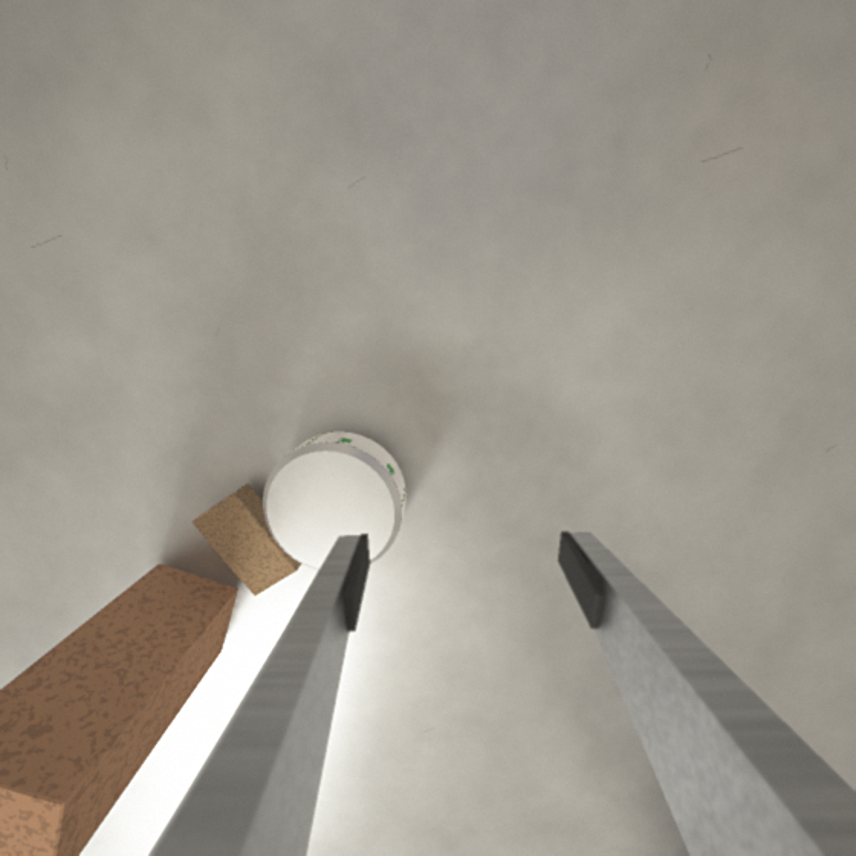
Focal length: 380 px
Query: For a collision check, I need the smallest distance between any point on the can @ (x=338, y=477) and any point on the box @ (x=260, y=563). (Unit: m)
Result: 0.010
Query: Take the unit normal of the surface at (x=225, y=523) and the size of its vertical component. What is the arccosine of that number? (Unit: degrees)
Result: 0
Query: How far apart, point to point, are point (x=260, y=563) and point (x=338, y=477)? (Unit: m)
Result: 0.092
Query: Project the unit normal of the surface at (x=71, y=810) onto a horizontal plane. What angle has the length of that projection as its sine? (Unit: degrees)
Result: 90
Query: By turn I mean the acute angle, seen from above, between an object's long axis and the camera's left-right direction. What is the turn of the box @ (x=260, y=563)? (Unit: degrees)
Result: 56
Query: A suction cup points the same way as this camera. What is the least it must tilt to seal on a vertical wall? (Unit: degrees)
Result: 77
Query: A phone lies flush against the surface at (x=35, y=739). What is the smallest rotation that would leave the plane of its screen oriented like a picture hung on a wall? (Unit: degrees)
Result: 0
